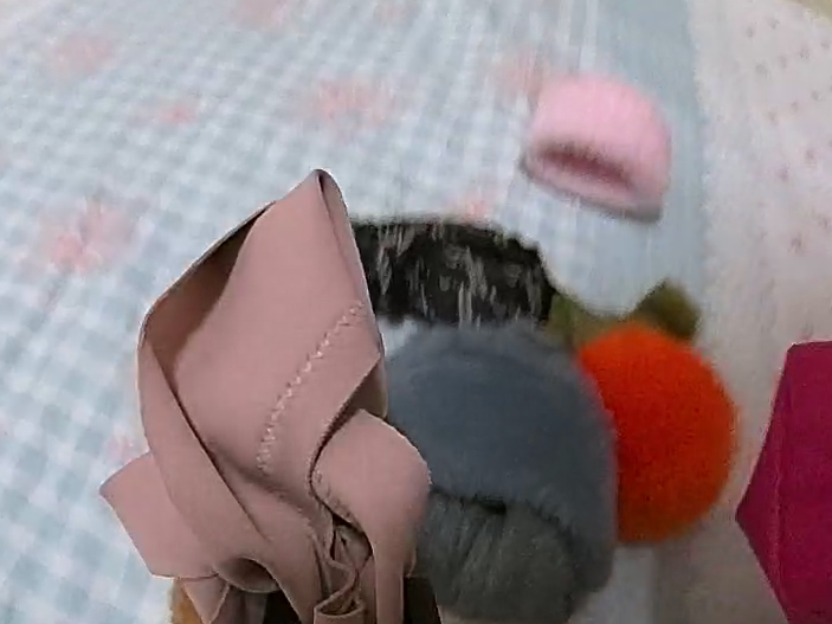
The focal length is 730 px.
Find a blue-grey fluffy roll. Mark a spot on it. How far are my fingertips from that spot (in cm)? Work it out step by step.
Where the fingertips would meet: at (349, 612), depth ≈ 13.1 cm
Blue-grey fluffy roll: at (505, 423), depth ≈ 18.3 cm
Forward = object depth - fingertip depth = 18.3 - 13.1 = 5.2 cm
Right of the fingertips ≈ 4.0 cm
Down from the fingertips ≈ -3.4 cm
Straight-line distance = √(forward² + right² + down²) = √(5.2² + 4.0² + (-3.4)²) = 7.4 cm
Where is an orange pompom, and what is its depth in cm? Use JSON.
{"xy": [670, 407], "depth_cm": 22.0}
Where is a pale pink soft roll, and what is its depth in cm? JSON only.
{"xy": [598, 134], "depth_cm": 30.1}
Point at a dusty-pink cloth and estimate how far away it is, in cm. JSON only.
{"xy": [269, 482], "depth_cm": 9.9}
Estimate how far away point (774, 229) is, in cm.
32.6
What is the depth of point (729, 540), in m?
0.246
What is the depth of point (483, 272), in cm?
26.0
